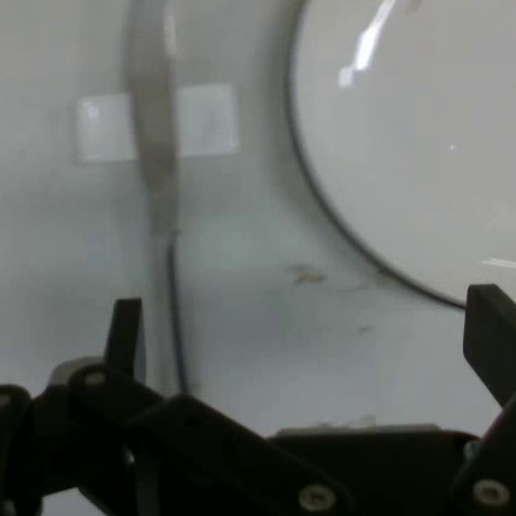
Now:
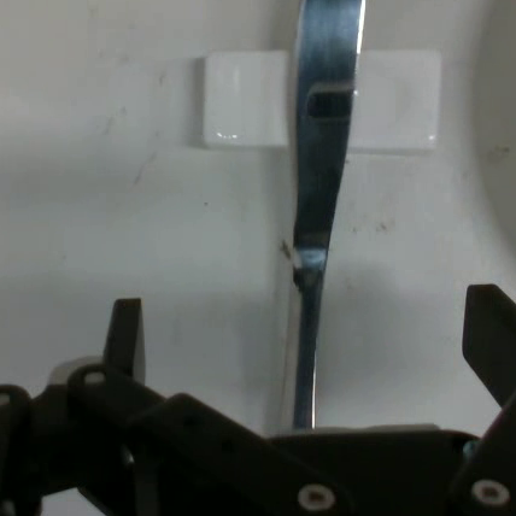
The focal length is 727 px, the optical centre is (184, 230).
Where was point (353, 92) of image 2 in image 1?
[175, 118]
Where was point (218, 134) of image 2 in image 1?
[90, 155]
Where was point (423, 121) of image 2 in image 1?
[225, 135]
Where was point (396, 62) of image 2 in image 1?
[202, 94]
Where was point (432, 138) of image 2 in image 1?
[235, 144]
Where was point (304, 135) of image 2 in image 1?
[146, 151]
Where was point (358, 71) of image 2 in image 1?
[176, 103]
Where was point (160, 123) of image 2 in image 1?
[55, 150]
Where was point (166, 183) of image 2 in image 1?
[63, 194]
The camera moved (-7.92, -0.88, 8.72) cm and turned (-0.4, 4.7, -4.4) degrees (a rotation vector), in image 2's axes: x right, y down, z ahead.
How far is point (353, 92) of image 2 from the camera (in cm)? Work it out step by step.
Same point in image 1: (175, 118)
Lens distortion: small
With the camera's turn undone = (175, 118) rotated by (0.4, -4.7, 4.4) degrees = (124, 110)
Disparity in x = 124 − 353 = -229 px
Pixels from centre = 124 − 184 = -60 px
Depth = (focal length × move right − pixels from centre × move ahead) / disparity = (727 × (-7.92) − (-60) × 8.72) / (-229) = (-5757.84 − (-523.2)) / (-229) = -5234.64 / (-229) = 22.9 cm
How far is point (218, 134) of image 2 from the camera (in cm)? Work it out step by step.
Same point in image 1: (90, 155)
Lens distortion: small
With the camera's turn undone = (90, 155) rotated by (0.4, -4.7, 4.4) degrees = (35, 139)
Disparity in x = 35 − 218 = -183 px
Pixels from centre = 35 − 184 = -149 px
Depth = (focal length × move right − pixels from centre × move ahead) / disparity = (727 × (-7.92) − (-149) × 8.72) / (-183) = (-5757.84 − (-1299.28)) / (-183) = -4458.56 / (-183) = 24.4 cm
